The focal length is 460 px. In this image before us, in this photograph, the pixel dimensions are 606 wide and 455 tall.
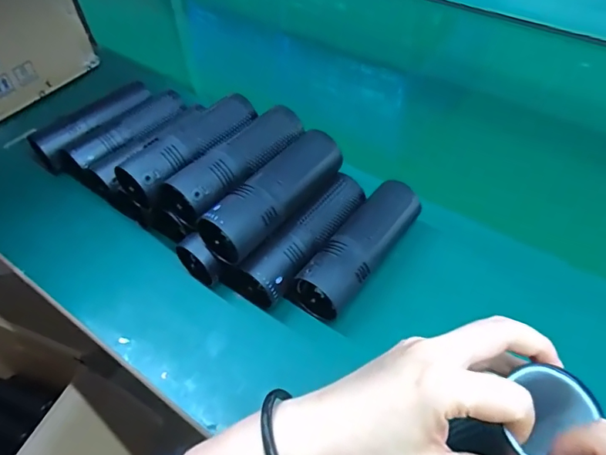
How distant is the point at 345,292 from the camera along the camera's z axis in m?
0.432

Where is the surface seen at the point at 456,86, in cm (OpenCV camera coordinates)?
(66.8, -61.4, 202.6)

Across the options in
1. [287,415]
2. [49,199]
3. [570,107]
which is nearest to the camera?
[287,415]

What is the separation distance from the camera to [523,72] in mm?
1993

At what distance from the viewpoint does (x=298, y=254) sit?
17.93 inches

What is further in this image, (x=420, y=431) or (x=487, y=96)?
(x=487, y=96)

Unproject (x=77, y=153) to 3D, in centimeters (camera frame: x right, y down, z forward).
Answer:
(-27.5, -9.0, 56.6)

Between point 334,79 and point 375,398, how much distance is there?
2170 mm

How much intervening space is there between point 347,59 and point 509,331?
2.051m

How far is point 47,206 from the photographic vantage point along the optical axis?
0.593 meters

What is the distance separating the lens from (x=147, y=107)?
2.067 feet

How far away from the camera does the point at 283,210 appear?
17.45 inches

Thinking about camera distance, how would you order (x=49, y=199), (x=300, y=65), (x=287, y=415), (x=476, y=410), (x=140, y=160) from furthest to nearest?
1. (x=300, y=65)
2. (x=49, y=199)
3. (x=140, y=160)
4. (x=287, y=415)
5. (x=476, y=410)

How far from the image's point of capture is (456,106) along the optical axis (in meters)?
2.044

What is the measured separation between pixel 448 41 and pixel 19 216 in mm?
2024

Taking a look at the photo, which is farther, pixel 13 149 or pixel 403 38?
pixel 403 38

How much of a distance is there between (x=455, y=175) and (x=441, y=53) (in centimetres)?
53.7

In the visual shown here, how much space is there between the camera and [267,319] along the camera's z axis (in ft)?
1.468

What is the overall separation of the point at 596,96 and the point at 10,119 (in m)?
2.059

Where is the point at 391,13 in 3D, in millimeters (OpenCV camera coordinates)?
(370, -896, 1944)

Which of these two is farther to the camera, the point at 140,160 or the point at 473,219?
the point at 473,219

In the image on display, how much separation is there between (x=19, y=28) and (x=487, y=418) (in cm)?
77.8

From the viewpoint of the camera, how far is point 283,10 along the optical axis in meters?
2.211
